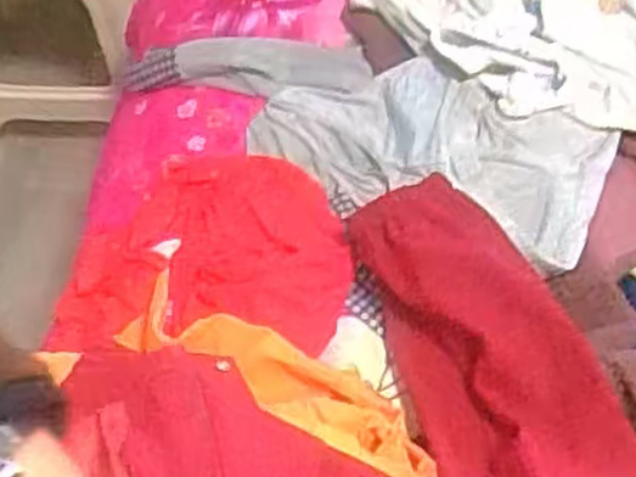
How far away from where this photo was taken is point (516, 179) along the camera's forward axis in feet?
2.847

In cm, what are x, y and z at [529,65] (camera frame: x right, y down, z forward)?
(20.1, -16.5, 90.4)

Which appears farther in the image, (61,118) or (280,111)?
(61,118)

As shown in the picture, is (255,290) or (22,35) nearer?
(255,290)

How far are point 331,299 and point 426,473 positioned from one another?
0.584 feet

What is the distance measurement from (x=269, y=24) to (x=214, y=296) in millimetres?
361

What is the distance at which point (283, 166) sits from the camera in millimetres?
926

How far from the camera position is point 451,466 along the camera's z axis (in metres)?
0.782

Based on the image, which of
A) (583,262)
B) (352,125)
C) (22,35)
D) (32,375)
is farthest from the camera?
(22,35)

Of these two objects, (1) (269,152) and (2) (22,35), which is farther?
(2) (22,35)

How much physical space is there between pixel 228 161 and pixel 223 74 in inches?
4.94

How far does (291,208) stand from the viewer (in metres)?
0.908

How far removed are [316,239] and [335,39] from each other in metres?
0.264

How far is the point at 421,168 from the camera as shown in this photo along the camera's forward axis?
2.898 feet

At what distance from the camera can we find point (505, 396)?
2.398 feet

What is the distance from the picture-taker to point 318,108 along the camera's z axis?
3.176 feet

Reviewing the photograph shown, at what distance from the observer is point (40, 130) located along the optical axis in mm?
1663

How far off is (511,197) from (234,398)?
35.1 centimetres

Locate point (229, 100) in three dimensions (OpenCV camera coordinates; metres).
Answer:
(-0.093, -0.145, 1.000)

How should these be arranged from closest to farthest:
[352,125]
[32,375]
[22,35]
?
[32,375] → [352,125] → [22,35]

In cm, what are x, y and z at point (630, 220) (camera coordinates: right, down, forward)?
(28.5, -1.6, 86.4)

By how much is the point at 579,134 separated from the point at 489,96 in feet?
0.298

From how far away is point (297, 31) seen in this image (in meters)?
1.053
